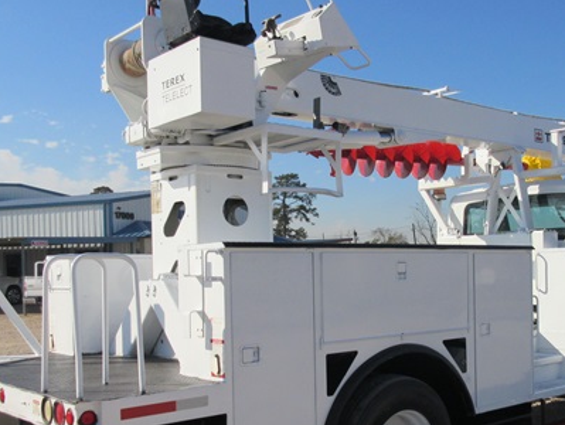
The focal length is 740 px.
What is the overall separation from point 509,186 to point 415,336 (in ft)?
12.6

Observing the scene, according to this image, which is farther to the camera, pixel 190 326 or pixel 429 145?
pixel 429 145

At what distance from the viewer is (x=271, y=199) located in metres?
5.58

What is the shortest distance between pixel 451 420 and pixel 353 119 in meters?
2.63

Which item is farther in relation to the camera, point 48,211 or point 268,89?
point 48,211

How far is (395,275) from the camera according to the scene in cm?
457

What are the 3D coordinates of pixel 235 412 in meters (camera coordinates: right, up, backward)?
(-0.24, -1.04, -3.81)

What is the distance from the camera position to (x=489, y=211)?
313 inches

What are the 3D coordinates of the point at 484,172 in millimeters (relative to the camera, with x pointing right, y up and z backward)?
(2232, 449, -8048)

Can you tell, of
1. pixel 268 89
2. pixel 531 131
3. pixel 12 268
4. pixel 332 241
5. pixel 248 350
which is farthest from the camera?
pixel 12 268

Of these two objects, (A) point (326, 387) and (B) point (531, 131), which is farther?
(B) point (531, 131)

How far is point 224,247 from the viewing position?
150 inches

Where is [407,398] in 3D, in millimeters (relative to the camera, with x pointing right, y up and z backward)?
(776, -1161, -4508)

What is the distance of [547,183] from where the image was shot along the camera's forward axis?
304 inches

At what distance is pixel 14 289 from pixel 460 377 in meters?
27.2

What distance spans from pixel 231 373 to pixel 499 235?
4.52 meters

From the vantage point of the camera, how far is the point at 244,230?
5.53 m

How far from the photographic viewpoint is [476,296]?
5072mm

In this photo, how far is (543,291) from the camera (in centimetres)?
648

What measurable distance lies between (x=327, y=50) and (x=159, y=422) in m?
3.11

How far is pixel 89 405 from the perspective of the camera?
3484 millimetres

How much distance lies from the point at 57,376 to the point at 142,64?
2415mm

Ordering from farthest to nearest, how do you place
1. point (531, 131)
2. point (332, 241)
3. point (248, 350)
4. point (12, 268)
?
point (12, 268) > point (531, 131) > point (332, 241) > point (248, 350)
